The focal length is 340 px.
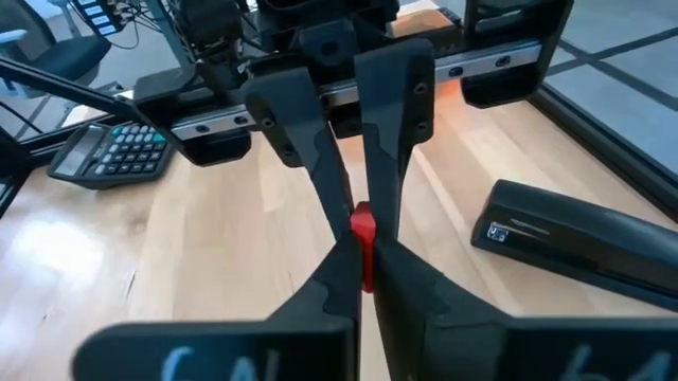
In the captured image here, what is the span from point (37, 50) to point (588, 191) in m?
2.62

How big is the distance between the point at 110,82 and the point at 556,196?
287.5 cm

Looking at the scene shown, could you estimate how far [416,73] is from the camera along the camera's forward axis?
0.436 ft

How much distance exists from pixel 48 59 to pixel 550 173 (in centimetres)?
235.6

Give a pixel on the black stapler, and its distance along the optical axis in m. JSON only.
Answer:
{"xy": [577, 242], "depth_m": 0.235}

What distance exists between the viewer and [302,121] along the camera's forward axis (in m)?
0.14

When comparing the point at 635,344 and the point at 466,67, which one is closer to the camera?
the point at 635,344

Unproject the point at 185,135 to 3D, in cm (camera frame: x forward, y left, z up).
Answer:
(17.1, 7.6, 2.7)

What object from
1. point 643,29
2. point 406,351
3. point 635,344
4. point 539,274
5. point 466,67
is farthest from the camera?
point 643,29

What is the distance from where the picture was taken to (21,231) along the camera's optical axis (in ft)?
1.47

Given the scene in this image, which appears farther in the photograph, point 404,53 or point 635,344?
point 404,53

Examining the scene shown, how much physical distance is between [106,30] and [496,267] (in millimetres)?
1687

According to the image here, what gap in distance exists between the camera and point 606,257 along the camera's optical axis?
0.23 meters

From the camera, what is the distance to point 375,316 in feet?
0.89

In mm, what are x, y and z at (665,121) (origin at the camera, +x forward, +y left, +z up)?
(1471, -1417, 293)

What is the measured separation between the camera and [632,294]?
0.24 m

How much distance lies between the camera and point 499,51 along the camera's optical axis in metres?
0.15

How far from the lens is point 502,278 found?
0.891 feet
